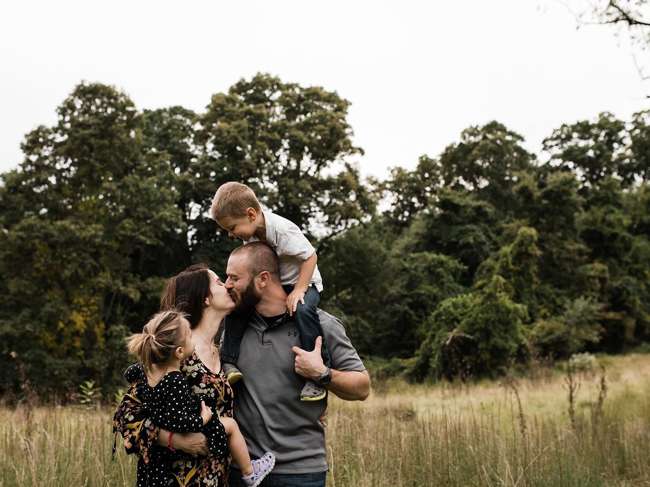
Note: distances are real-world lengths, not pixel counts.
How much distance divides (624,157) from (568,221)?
10.7 m

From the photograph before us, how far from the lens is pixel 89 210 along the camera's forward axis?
61.7ft

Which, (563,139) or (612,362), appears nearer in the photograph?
(612,362)

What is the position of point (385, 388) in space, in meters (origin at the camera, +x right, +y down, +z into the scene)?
(1.34, 3.25, 12.75)

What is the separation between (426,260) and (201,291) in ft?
72.6

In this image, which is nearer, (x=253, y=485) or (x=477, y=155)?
(x=253, y=485)

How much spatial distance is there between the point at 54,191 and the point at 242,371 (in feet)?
59.2

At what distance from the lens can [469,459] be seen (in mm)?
5163

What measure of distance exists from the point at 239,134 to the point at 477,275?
11.5 metres

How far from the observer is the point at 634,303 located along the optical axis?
2703cm

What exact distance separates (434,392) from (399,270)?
36.7 feet

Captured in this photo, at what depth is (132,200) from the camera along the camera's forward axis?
1898 cm

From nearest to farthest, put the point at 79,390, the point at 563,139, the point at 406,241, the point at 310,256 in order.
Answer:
the point at 310,256, the point at 79,390, the point at 406,241, the point at 563,139

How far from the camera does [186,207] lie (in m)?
22.4

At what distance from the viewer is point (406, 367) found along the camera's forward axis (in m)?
20.7

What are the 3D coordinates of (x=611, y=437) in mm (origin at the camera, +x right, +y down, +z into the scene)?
(3197, 2173, 6433)

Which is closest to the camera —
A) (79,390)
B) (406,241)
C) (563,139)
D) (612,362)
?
(79,390)

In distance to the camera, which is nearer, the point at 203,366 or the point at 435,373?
the point at 203,366

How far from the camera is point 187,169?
23463mm

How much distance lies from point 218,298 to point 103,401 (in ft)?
24.5

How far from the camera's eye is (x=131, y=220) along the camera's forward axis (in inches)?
733

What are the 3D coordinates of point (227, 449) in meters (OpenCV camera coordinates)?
(-0.38, 0.80, 2.19)

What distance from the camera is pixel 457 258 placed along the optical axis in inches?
1014
